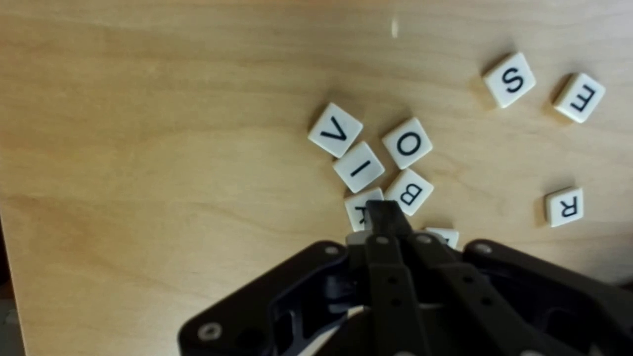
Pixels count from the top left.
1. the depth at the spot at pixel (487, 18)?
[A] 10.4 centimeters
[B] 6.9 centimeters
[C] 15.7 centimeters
C
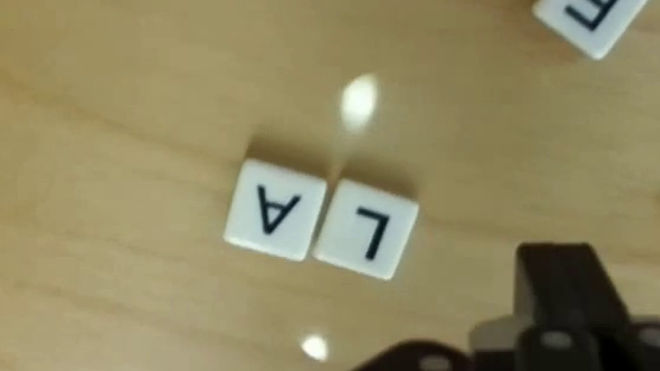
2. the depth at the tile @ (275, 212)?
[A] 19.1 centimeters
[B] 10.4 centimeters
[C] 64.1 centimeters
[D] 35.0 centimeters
A
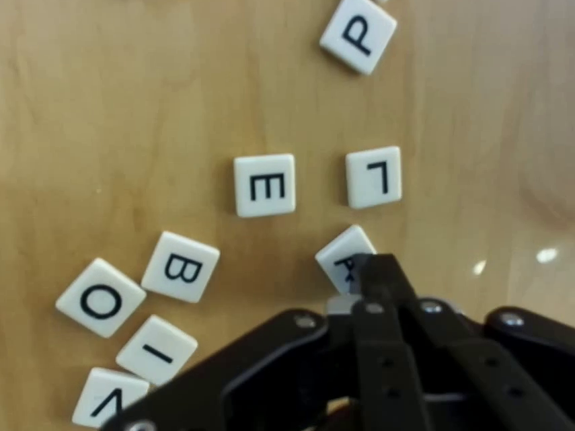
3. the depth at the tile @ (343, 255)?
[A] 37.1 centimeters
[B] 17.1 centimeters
B
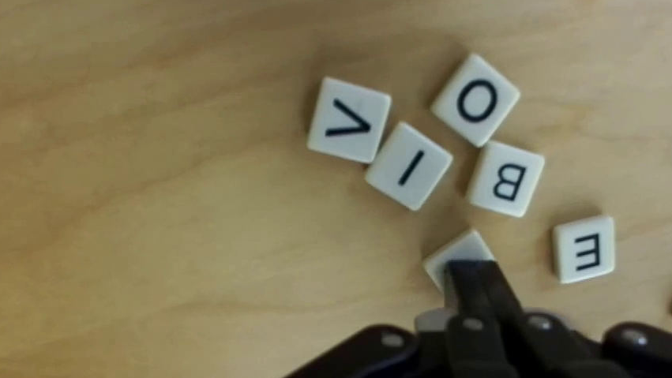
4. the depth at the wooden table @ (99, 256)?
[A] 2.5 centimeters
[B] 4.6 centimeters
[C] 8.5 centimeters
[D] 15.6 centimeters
D
